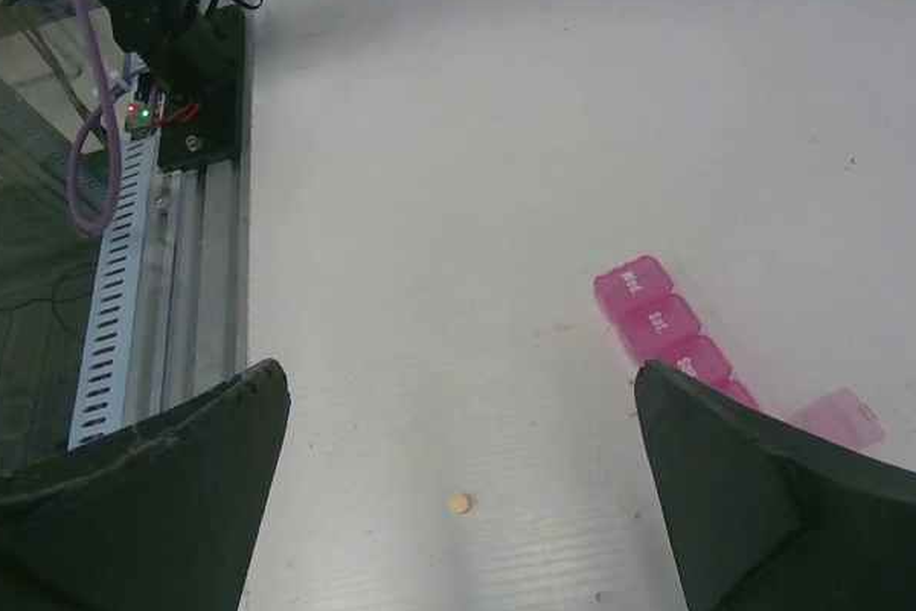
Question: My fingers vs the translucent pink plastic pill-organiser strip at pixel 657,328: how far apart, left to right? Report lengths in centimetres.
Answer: right: 10.4 centimetres

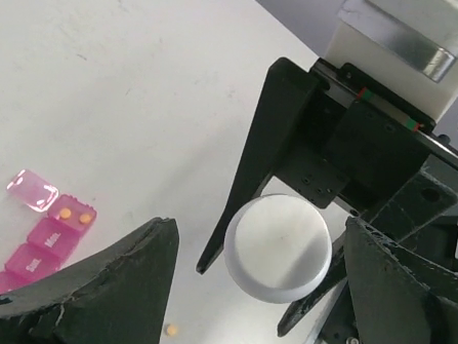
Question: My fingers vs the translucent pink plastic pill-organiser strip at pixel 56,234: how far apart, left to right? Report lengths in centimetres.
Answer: left: 18.8 centimetres

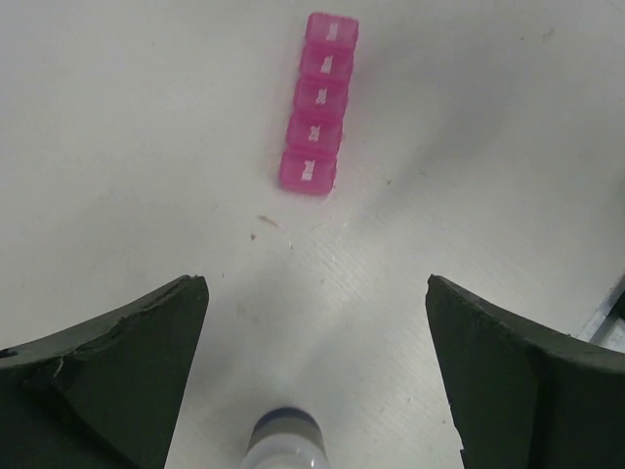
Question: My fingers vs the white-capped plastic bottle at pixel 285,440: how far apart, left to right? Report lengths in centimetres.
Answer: left: 1.4 centimetres

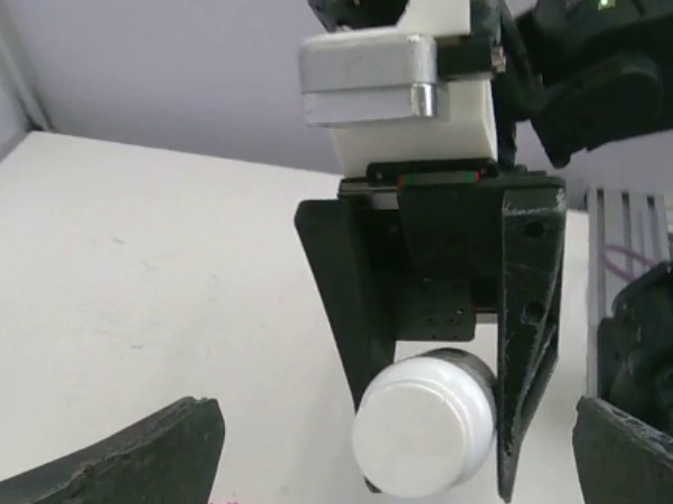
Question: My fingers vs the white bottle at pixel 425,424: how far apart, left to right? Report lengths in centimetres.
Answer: right: 1.0 centimetres

